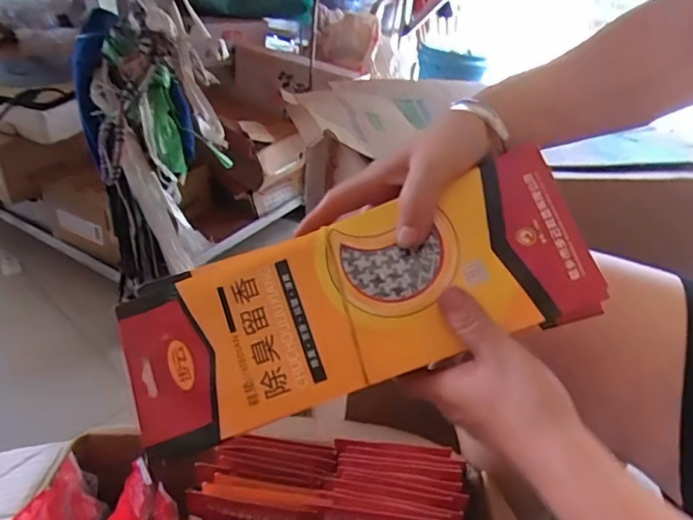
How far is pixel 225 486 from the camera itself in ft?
1.36

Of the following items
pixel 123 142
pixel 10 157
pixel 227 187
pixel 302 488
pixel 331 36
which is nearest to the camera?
pixel 302 488

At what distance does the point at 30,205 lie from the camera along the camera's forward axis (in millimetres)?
1000

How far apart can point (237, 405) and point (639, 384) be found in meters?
0.30

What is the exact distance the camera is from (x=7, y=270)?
44.85 inches

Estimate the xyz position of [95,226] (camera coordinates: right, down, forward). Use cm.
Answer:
(-46.6, -6.3, 95.6)

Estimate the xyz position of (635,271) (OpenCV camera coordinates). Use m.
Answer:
(0.239, 0.010, 0.427)

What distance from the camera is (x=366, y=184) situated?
36.0 centimetres

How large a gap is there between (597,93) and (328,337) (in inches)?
9.58

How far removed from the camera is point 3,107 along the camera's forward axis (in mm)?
897

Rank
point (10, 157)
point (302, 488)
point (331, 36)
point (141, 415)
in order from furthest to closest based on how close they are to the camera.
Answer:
point (331, 36) > point (10, 157) > point (302, 488) > point (141, 415)

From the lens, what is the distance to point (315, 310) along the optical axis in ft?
1.08

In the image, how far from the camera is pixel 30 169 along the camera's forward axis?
0.96 meters

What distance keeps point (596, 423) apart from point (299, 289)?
0.853 feet

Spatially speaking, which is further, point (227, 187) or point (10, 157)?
point (227, 187)

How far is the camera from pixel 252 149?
42.05 inches

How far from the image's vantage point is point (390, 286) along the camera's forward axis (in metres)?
0.33

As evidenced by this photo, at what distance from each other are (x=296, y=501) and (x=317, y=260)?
0.689 ft

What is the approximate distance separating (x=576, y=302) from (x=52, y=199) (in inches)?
38.62

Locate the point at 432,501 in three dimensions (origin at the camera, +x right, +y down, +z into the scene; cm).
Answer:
(7.0, 19.7, 41.7)

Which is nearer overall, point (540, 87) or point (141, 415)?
point (141, 415)

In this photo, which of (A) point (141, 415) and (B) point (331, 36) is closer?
(A) point (141, 415)

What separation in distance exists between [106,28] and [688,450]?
763mm
